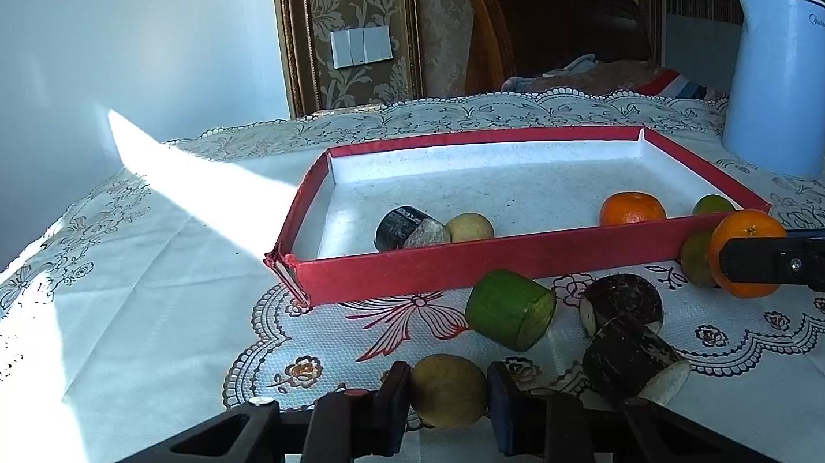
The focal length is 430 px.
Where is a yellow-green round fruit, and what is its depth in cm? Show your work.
Location: (447, 385)
Opposite edges: (448, 354), (448, 427)
Apparent span = 427 − 354 = 73 px
Actual span ≈ 2.5 cm
Distance from the camera = focal length × actual span ÷ apparent span = 430 × 2.5 ÷ 73 = 14.7 cm
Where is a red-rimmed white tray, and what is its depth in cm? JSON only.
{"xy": [540, 185], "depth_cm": 34.5}
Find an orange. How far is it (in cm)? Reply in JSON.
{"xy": [620, 208], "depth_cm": 24.5}
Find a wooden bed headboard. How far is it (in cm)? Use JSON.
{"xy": [534, 23], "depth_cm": 128.9}
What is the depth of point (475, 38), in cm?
117.6
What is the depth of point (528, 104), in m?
0.619
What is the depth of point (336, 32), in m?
0.837
